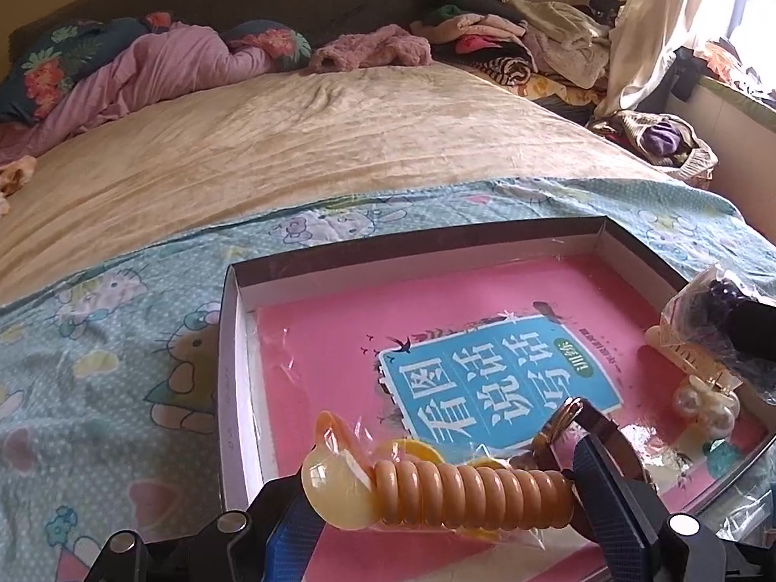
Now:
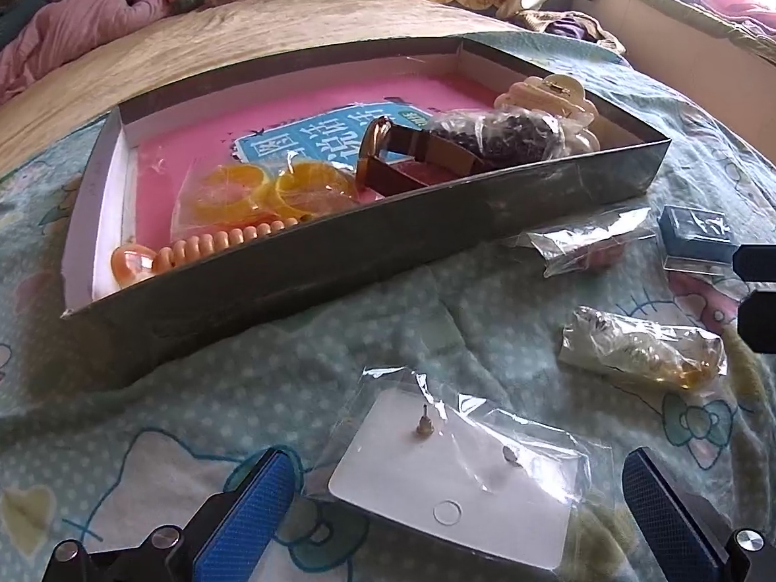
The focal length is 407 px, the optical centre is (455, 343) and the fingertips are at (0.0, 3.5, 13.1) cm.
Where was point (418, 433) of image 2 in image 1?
out of view
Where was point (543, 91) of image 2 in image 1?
[694, 334]
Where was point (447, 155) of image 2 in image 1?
[628, 458]
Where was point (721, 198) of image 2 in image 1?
out of view
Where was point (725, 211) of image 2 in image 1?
out of view
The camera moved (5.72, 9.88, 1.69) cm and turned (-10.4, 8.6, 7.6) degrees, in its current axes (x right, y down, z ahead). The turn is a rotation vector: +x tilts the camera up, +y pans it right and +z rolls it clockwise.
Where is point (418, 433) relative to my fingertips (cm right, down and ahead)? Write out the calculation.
Same point in image 1: out of view, so can't triangulate
Depth ≈ 11.4 cm
Right of the camera = (x − centre x) × depth ÷ focal length = (418 − 455) × 11.4 ÷ 407 = -1.0 cm
Down from the camera = (y − centre y) × depth ÷ focal length = (433 − 343) × 11.4 ÷ 407 = 2.5 cm
Offset = (right, down, depth) − fingertips = (-1.0, 2.5, 11.4) − (0.0, 3.5, 13.1) = (-1.0, -1.0, -1.7) cm
If I closed now, would that point be between the fingertips? maybe
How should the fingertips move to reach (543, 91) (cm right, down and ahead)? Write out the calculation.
Same point in image 1: (694, 334)
Lens distortion: too large to triangulate
Depth ≈ 21.4 cm
Right of the camera ≈ 5.5 cm
Down from the camera ≈ -15.7 cm
Offset = (right, down, depth) − fingertips = (5.5, -15.7, 21.4) − (0.0, 3.5, 13.1) = (5.5, -19.2, 8.3) cm
If I closed now, would that point be between the fingertips? no
